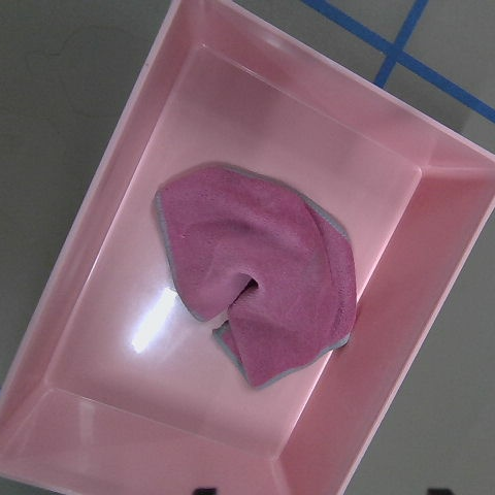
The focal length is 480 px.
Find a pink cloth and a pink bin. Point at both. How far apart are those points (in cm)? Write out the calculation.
Pink cloth: pixel (256, 252), depth ≈ 35.2 cm
Pink bin: pixel (123, 399), depth ≈ 41.0 cm
Difference in the image plane ≈ 17.3 cm
Depth difference = 41.0 − 35.2 = 5.8 cm
Total distance = √(difference in the image plane² + depth difference²) = √(17.3² + 5.8²) = 18.2 cm
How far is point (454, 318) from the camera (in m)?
0.458
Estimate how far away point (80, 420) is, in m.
0.382
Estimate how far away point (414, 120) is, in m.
0.317
